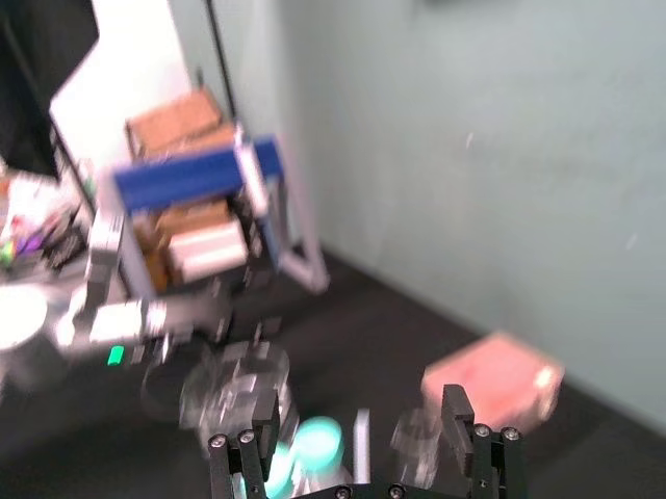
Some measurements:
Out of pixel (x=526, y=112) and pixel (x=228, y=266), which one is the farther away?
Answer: pixel (x=228, y=266)
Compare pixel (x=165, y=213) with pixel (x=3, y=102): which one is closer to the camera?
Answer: pixel (x=3, y=102)
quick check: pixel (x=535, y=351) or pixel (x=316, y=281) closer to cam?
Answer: pixel (x=316, y=281)
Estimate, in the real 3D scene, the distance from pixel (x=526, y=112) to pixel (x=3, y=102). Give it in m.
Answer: 1.277
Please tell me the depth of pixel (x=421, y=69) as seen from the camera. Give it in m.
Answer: 0.873
